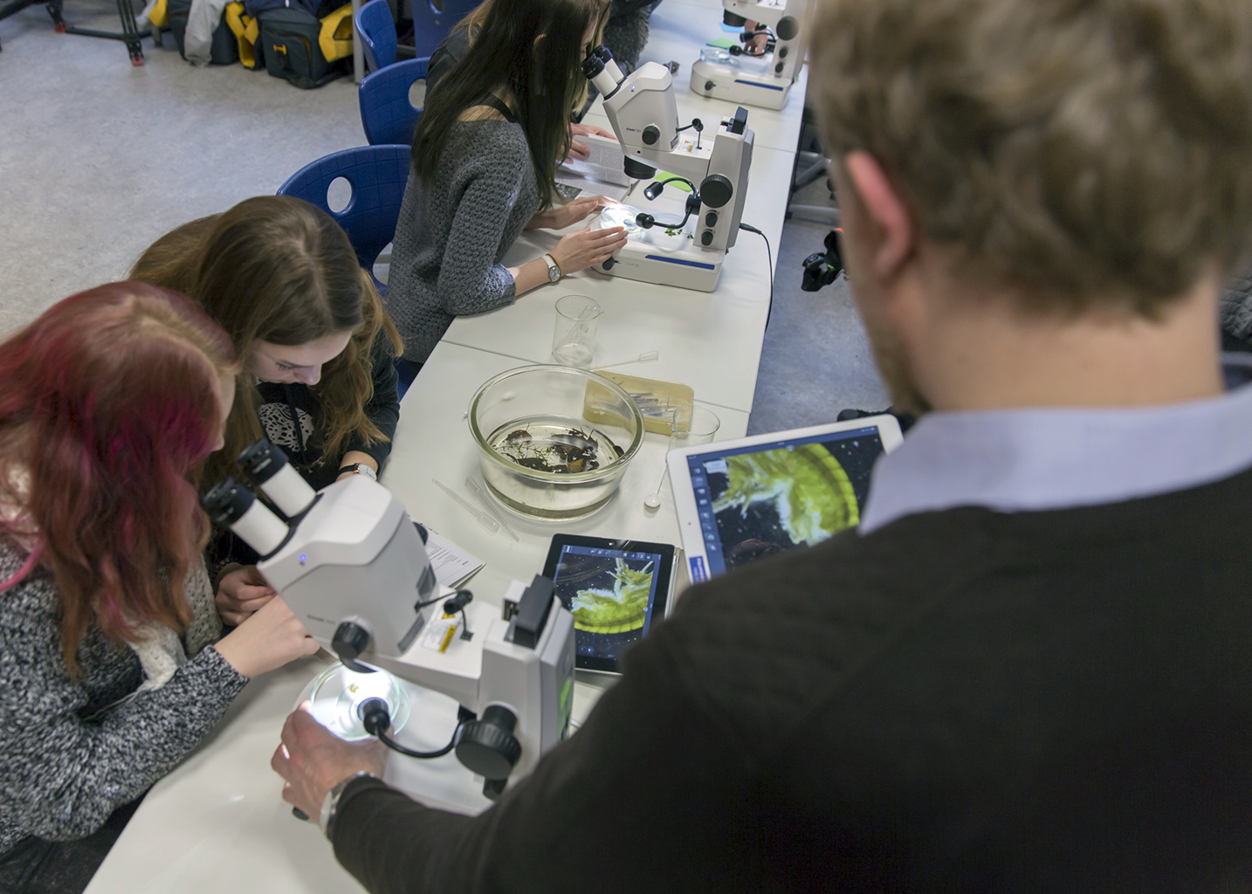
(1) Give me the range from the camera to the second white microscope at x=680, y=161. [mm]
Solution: Depth: 1493 millimeters.
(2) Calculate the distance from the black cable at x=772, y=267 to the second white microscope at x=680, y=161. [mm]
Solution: I'd say 237 millimeters.
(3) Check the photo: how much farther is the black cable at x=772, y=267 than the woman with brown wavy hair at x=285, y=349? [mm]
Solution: 532 millimeters, approximately.
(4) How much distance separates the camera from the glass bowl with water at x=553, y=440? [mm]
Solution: The camera is 1214 millimeters from the glass bowl with water at x=553, y=440.
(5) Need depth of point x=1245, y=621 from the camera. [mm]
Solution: That's 541 millimeters.
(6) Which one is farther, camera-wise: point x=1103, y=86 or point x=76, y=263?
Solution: Point x=76, y=263 is farther.
